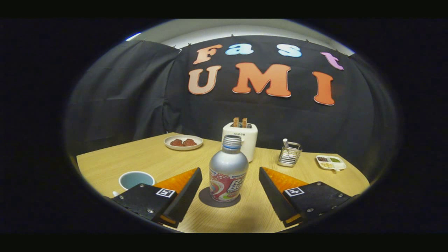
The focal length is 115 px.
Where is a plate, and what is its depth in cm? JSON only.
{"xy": [183, 142], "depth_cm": 58.1}
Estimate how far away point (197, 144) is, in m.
0.58
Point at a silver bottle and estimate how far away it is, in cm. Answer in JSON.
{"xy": [228, 169], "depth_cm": 17.5}
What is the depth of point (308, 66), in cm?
48.2
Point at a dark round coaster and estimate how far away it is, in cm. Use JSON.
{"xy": [215, 202], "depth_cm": 21.5}
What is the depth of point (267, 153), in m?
0.56
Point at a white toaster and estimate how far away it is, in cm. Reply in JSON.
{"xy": [245, 140], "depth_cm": 41.1}
